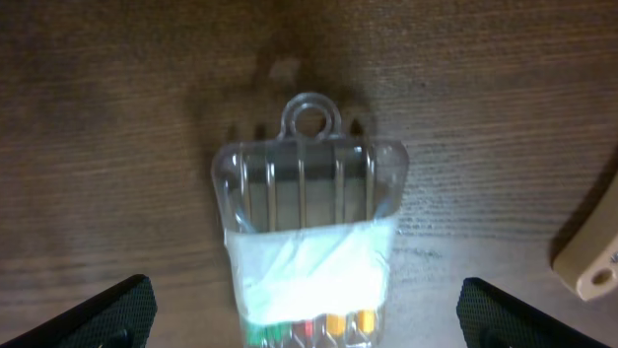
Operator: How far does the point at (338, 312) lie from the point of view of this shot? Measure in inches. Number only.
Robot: 5.4
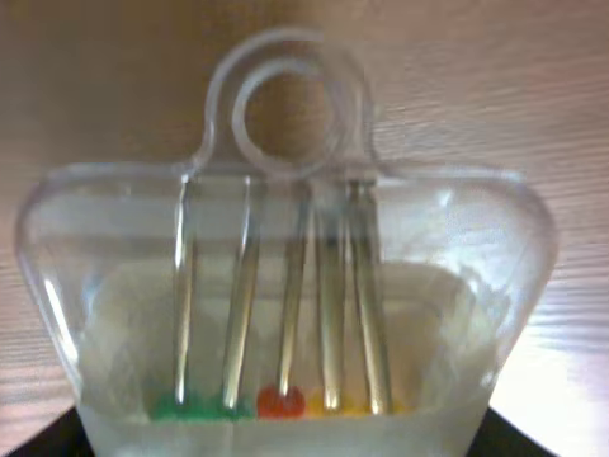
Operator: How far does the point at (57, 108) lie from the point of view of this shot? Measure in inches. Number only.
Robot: 4.0
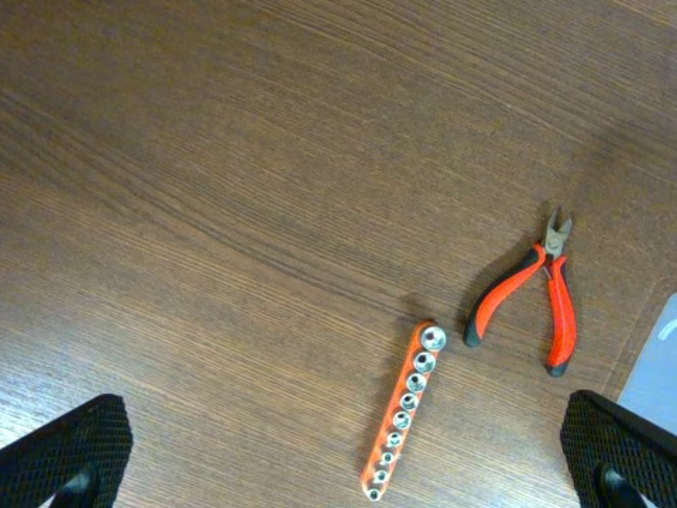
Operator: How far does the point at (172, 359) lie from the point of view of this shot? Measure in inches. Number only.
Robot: 12.3
